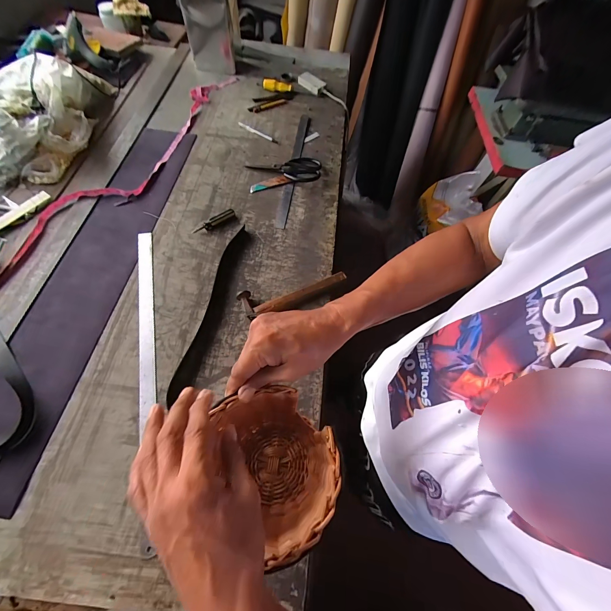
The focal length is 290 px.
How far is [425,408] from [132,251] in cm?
71.0

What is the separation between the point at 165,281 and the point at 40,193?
1.423 ft

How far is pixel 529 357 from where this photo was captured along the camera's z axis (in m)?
0.221

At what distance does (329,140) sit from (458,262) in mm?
745

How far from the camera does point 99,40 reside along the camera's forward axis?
3.385ft

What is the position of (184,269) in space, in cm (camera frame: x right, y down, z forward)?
(-28.1, -8.3, 68.3)

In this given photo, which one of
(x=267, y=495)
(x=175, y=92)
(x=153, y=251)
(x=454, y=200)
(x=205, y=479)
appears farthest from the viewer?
(x=454, y=200)

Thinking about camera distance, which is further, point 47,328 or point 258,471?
point 47,328

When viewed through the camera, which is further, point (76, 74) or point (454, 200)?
point (454, 200)

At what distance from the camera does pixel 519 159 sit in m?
1.108

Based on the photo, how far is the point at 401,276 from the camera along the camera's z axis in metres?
0.328

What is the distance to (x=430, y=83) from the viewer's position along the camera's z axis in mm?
1427

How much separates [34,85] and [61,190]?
0.276 meters

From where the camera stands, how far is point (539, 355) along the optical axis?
0.214 metres

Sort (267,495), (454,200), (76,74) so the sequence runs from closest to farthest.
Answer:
(267,495)
(76,74)
(454,200)

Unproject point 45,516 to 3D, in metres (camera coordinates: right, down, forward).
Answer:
(-0.409, 0.331, 0.461)

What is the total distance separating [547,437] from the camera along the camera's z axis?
18.3cm

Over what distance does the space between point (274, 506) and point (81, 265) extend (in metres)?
0.664

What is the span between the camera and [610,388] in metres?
0.171

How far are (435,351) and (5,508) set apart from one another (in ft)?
2.251

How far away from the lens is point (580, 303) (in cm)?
19.7

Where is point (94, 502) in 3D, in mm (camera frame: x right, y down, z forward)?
(-339, 316, 471)

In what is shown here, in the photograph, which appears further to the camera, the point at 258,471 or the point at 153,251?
the point at 153,251
